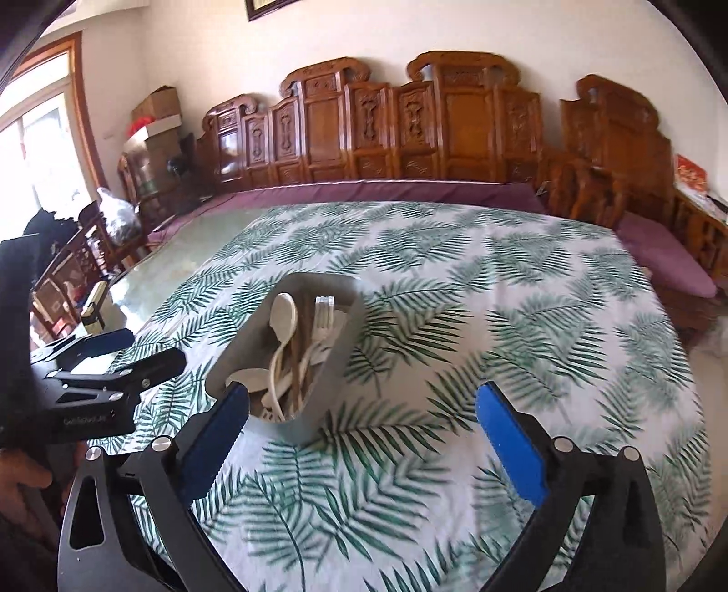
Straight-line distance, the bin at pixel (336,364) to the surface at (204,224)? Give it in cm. My estimate is 81.9 centimetres.
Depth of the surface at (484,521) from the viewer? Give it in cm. Roughly 16.4 centimetres from the viewpoint.
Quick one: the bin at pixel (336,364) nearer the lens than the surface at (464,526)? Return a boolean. False
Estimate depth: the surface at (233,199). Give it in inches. About 55.4 inches from the camera.
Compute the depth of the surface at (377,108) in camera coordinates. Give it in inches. About 42.6 inches from the camera.
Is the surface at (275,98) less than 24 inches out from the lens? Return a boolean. False
